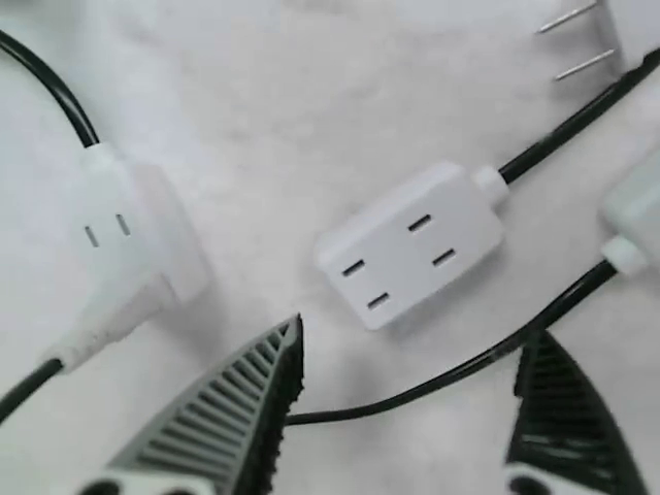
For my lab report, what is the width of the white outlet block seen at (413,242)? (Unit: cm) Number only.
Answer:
3.0
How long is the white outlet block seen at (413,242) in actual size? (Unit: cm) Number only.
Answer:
5.3
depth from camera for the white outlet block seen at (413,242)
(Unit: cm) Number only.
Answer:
12.5
